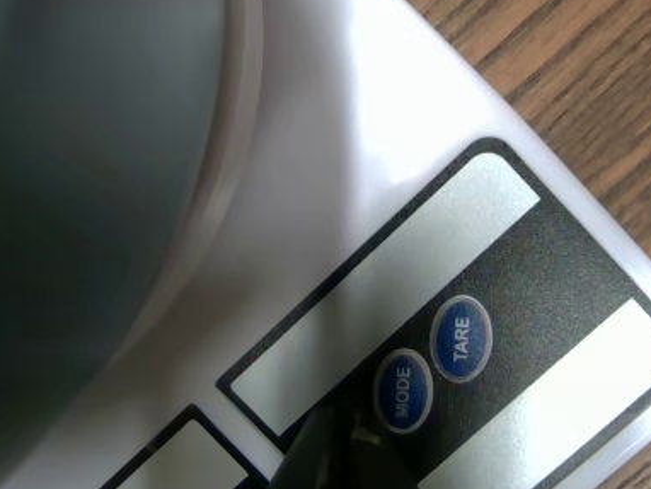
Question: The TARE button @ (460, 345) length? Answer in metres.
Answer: Roughly 0.016 m

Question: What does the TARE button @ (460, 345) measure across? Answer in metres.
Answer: Roughly 0.011 m

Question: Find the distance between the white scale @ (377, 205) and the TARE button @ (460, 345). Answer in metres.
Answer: Roughly 0.029 m

